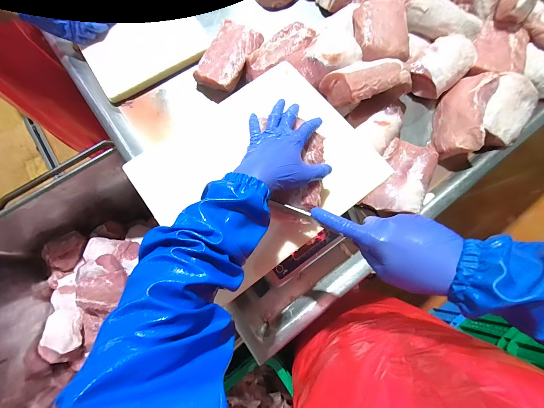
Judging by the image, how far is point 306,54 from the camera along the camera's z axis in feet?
1.837

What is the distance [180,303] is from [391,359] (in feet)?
0.749

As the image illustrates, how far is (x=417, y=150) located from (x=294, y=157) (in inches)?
14.56

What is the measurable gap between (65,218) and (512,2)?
141.9 cm

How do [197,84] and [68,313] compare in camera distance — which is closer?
[197,84]

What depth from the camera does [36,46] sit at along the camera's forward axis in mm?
670

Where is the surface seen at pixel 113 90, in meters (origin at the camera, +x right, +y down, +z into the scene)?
(-0.386, -0.278, 0.621)

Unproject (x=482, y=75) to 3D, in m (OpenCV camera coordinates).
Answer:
(0.482, -0.294, 0.583)

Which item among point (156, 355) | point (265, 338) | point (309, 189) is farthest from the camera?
point (265, 338)

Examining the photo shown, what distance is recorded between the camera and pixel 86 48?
25.71 inches

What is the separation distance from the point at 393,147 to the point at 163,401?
58.4cm

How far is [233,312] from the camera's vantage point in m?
0.491

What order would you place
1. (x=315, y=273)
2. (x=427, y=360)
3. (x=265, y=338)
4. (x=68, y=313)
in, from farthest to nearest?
(x=68, y=313) > (x=315, y=273) > (x=265, y=338) > (x=427, y=360)

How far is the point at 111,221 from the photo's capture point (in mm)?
1042

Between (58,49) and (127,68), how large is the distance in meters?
0.190

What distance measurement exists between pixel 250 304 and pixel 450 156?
0.539 metres

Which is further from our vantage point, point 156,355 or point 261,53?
point 261,53

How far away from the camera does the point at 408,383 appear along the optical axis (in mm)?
224

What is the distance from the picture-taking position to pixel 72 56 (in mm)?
652

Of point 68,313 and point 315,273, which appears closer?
point 315,273

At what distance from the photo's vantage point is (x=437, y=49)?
59.7cm

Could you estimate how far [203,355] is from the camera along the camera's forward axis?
244 mm

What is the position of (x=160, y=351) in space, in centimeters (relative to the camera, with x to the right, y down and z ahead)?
(-9.1, 12.0, 20.7)
